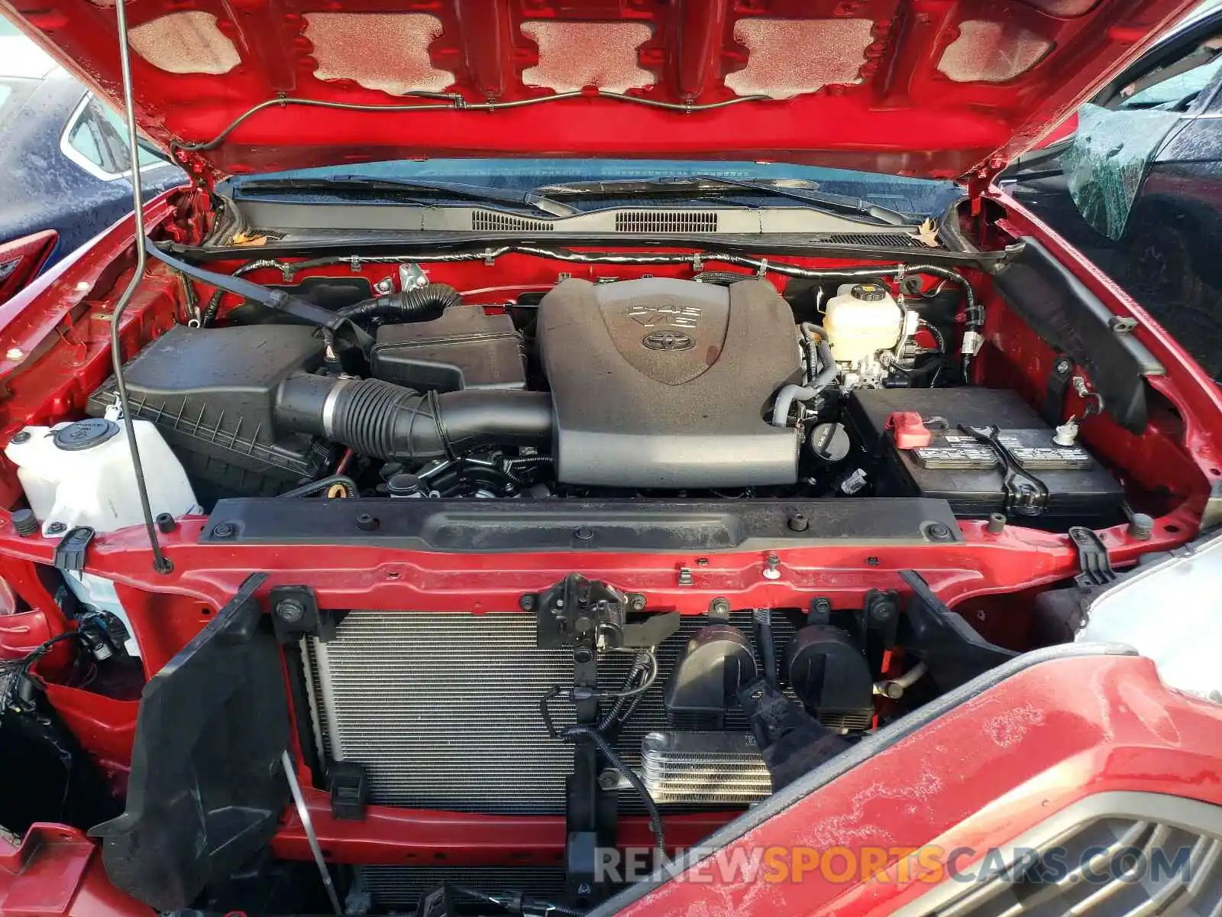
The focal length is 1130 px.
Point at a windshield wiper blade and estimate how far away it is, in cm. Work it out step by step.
Pixel: (730, 186)
Endpoints: (535, 189), (916, 219)
Size in the image = √((916 − 535)² + (219 − 189)²) = 382 px
Actual size ≈ 62.1 cm
Distance from the camera = focal length × actual size / size in the image = 1130 × 62.1 / 382 = 183.7 cm
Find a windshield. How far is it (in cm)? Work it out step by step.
Pixel: (635, 171)
Endpoints: (226, 183), (959, 189)
Size in the image = √((959 − 226)² + (189 − 183)²) = 733 px
Actual size ≈ 122.5 cm
Distance from the camera = focal length × actual size / size in the image = 1130 × 122.5 / 733 = 188.8 cm
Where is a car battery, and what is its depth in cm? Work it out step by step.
Pixel: (983, 458)
Endpoints: (846, 415), (1122, 500)
Size in the image = √((1122 − 846)² + (500 − 415)²) = 289 px
Actual size ≈ 35.2 cm
Distance from the camera = focal length × actual size / size in the image = 1130 × 35.2 / 289 = 137.6 cm
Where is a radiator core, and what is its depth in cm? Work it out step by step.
Pixel: (468, 707)
Endpoints: (315, 707), (736, 711)
Size in the image = √((736 − 315)² + (711 − 707)²) = 421 px
Actual size ≈ 48.8 cm
Distance from the camera = focal length × actual size / size in the image = 1130 × 48.8 / 421 = 131.0 cm
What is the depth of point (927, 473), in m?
1.356
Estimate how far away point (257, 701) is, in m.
1.196
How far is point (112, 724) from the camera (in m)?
1.343
